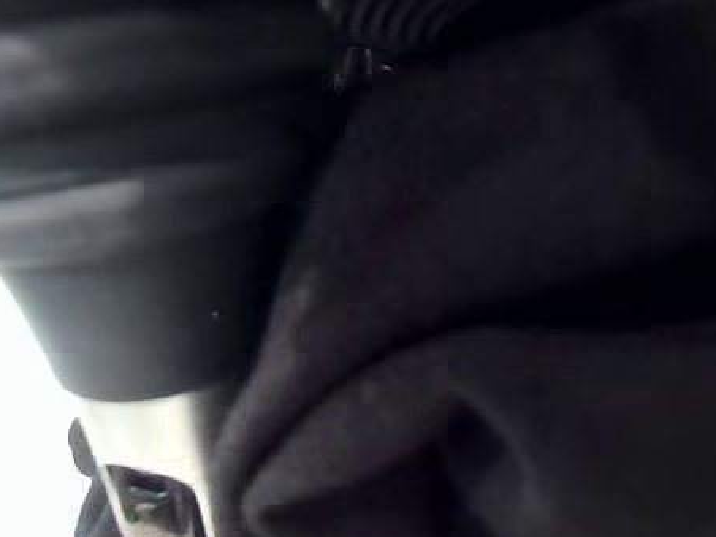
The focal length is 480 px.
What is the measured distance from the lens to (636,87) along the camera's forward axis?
4.8cm

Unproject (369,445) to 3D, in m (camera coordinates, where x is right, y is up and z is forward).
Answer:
(0.001, -0.020, 0.052)

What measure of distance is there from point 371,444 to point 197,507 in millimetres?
31

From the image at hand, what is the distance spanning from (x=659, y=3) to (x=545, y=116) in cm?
1.4

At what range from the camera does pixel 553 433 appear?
0.155 feet

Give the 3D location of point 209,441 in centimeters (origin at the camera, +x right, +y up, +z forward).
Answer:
(-1.9, -2.3, 6.1)

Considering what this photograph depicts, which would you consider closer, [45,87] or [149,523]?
[45,87]

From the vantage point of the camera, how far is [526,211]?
5.0 cm

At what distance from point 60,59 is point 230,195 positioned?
0.065 feet

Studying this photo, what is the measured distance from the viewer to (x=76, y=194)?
0.163 ft

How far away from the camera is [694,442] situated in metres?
0.045

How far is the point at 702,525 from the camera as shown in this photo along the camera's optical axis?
4.4cm

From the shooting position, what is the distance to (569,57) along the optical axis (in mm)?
49

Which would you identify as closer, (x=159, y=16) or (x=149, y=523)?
(x=159, y=16)

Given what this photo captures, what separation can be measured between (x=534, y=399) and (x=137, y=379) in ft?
0.151

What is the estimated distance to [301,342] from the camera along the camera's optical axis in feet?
0.172

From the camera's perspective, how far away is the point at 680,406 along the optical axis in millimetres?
45

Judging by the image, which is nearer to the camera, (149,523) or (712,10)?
(712,10)

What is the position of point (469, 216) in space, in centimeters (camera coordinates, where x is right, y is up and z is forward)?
(1.2, 0.5, 5.0)

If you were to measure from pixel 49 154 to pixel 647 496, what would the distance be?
2.67 inches

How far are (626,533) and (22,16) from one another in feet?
0.247
